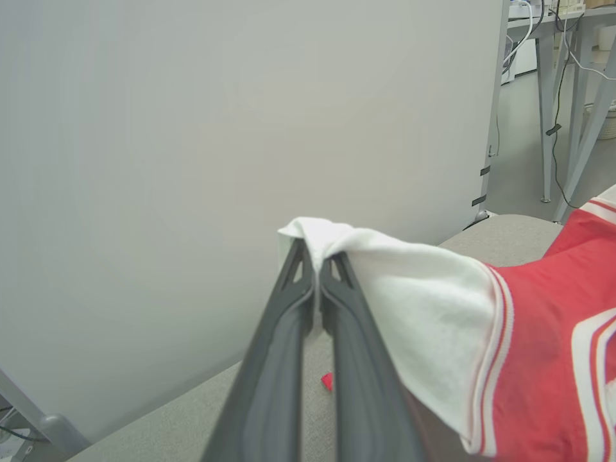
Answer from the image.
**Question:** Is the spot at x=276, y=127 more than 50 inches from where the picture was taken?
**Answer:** No

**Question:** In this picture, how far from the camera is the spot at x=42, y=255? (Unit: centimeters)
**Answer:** 47.4

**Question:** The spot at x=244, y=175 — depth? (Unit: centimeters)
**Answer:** 57.4

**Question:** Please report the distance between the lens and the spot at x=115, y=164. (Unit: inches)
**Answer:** 18.5

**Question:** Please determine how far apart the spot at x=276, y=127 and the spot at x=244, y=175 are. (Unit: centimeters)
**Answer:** 10.5

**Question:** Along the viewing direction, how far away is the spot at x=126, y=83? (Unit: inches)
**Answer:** 17.2

